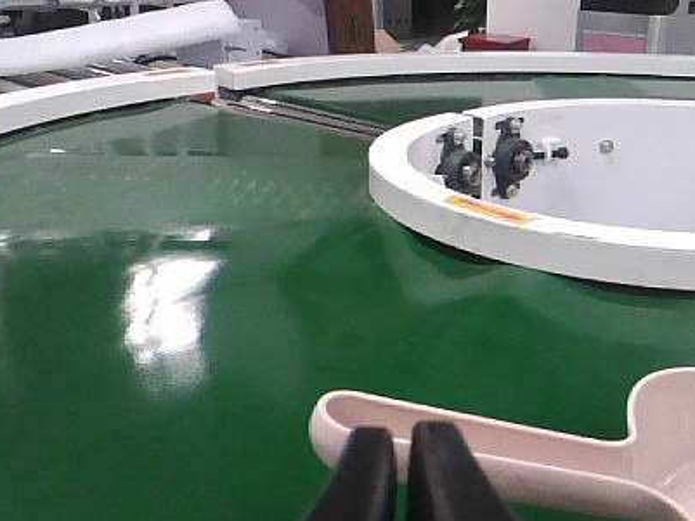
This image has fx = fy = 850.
### quick q: the spot at [375, 215] farther from cam than the spot at [529, 347]? Answer yes or no.
Yes

### By what amount is the spot at [137, 56] deeper than the spot at [59, 289]?
Relative to the spot at [59, 289], the spot at [137, 56] is further back by 112.6 centimetres.

### Compute the norm of the vector from the spot at [614, 355] to the spot at [375, 215].
The distance of the spot at [614, 355] from the spot at [375, 215] is about 32.1 centimetres.

### depth of the spot at [512, 478]
As far as I can tell, the spot at [512, 478] is 28.8 centimetres from the camera.

### How far is the spot at [512, 478] from the spot at [529, 347]?
As the crow flies, the spot at [512, 478] to the spot at [529, 347] is 26.2 centimetres.

